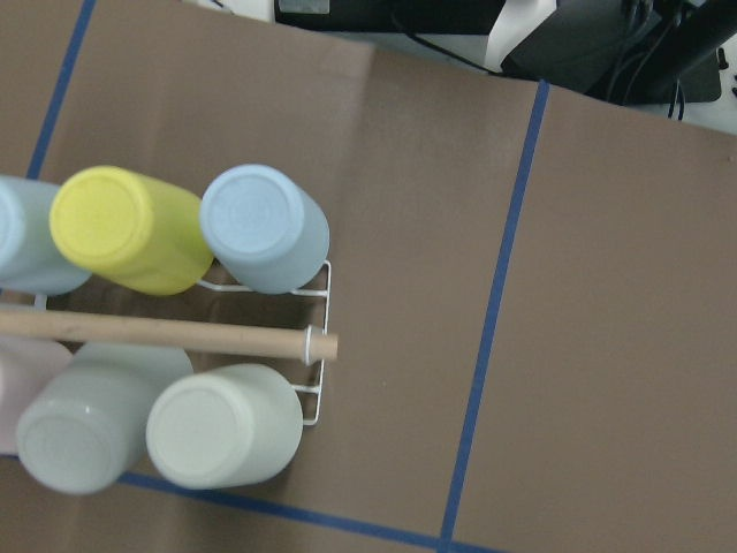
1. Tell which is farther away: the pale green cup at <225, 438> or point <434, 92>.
Point <434, 92>
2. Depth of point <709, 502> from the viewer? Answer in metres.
Approximately 0.439 meters
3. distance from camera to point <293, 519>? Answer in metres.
Approximately 0.422 meters
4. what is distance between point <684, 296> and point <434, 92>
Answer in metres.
Approximately 0.277 meters
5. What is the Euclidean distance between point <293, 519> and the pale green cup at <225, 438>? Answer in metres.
Approximately 0.191 meters
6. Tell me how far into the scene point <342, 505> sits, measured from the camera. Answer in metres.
Approximately 0.425 meters
